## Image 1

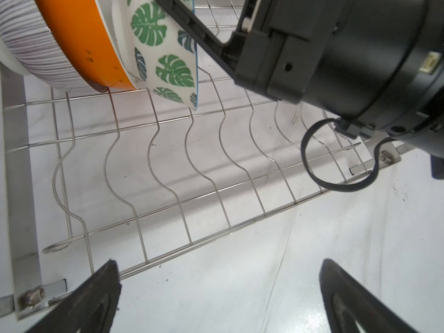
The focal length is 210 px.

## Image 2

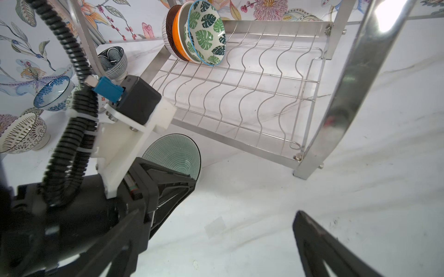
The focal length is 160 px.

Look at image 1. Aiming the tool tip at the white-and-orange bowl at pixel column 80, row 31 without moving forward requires 3.9 inches to the left and 3.8 inches up.
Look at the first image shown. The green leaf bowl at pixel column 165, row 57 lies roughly 5.0 inches from the fingertips.
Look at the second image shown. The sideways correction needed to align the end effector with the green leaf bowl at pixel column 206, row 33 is 0.7 inches to the left.
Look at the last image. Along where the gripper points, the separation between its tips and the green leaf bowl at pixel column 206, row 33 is 15.4 inches.
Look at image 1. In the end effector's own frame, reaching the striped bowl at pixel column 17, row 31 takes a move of 5.3 inches to the left, 3.8 inches up and 3.9 inches forward.
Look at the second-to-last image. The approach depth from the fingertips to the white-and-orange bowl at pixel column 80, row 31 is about 4.4 inches.
